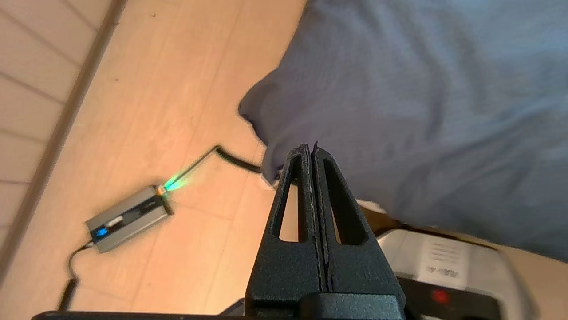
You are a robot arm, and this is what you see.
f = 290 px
[INFO] the power adapter depth (mm): 941
[INFO] the spot at pixel <146, 39> z-depth (mm): 1060
[INFO] depth of the spot at pixel <489, 107> (mm): 304
